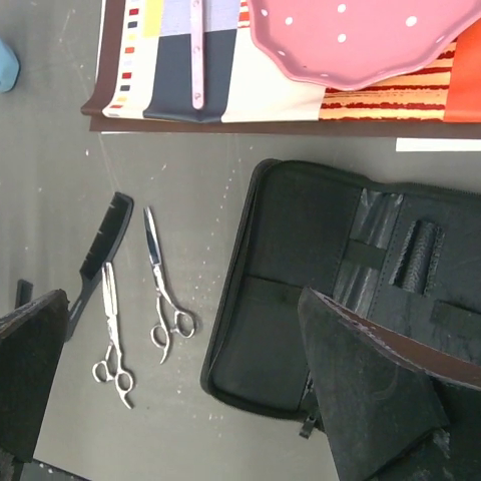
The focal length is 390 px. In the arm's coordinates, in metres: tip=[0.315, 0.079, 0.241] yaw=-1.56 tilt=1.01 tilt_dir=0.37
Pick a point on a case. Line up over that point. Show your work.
Case: at (417, 258)
Where the gripper would land: (307, 276)
Gap right in the picture ≈ 0.084 m
Gap up in the picture ≈ 0.017 m
Picture right, in the arm's axes = (cos(yaw), sin(yaw)) = (cos(-1.56), sin(-1.56)) = (0.011, -1.000)
Picture up, in the arm's axes = (-sin(yaw), cos(yaw)) = (1.000, 0.011)
Move = gap right · picture right + gap up · picture up = 0.084 · (0.011, -1.000) + 0.017 · (1.000, 0.011) = (0.018, -0.084) m
Target = tip + move = (0.315, 0.079) + (0.018, -0.084) = (0.333, -0.005) m
Length of the move = √(0.018² + (-0.084)²) = 0.086 m
Lined up to begin with (within 0.02 m)? 0.086 ≥ 0.02, so no
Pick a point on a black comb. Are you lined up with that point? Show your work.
Black comb: at (114, 224)
Where the gripper would land: (307, 276)
Gap right in the picture ≈ -0.219 m
Gap up in the picture ≈ 0.052 m
Picture right, in the arm's axes = (cos(yaw), sin(yaw)) = (cos(-1.56), sin(-1.56)) = (0.011, -1.000)
Picture up, in the arm's axes = (-sin(yaw), cos(yaw)) = (1.000, 0.011)
Move = gap right · picture right + gap up · picture up = -0.219 · (0.011, -1.000) + 0.052 · (1.000, 0.011) = (0.050, 0.220) m
Target = tip + move = (0.315, 0.079) + (0.050, 0.220) = (0.365, 0.299) m
Length of the move = √(0.050² + 0.220²) = 0.226 m
Lined up (within 0.02 m)? 0.226 ≥ 0.02, so no
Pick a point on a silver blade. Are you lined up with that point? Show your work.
Silver blade: at (149, 225)
Where the gripper would land: (307, 276)
Gap right in the picture ≈ -0.170 m
Gap up in the picture ≈ 0.050 m
Picture right, in the arm's axes = (cos(yaw), sin(yaw)) = (cos(-1.56), sin(-1.56)) = (0.011, -1.000)
Picture up, in the arm's axes = (-sin(yaw), cos(yaw)) = (1.000, 0.011)
Move = gap right · picture right + gap up · picture up = -0.170 · (0.011, -1.000) + 0.050 · (1.000, 0.011) = (0.048, 0.171) m
Target = tip + move = (0.315, 0.079) + (0.048, 0.171) = (0.363, 0.250) m
Length of the move = √(0.048² + 0.171²) = 0.178 m
Lined up (within 0.02 m)? 0.178 ≥ 0.02, so no
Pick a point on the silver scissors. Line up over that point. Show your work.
Silver scissors: at (123, 378)
Where the gripper would land: (307, 276)
Gap right in the picture ≈ -0.210 m
Gap up in the picture ≈ -0.124 m
Picture right, in the arm's axes = (cos(yaw), sin(yaw)) = (cos(-1.56), sin(-1.56)) = (0.011, -1.000)
Picture up, in the arm's axes = (-sin(yaw), cos(yaw)) = (1.000, 0.011)
Move = gap right · picture right + gap up · picture up = -0.210 · (0.011, -1.000) + (-0.124) · (1.000, 0.011) = (-0.126, 0.209) m
Target = tip + move = (0.315, 0.079) + (-0.126, 0.209) = (0.189, 0.288) m
Length of the move = √((-0.126)² + 0.209²) = 0.244 m
Lined up to begin with (within 0.02 m)? 0.244 ≥ 0.02, so no
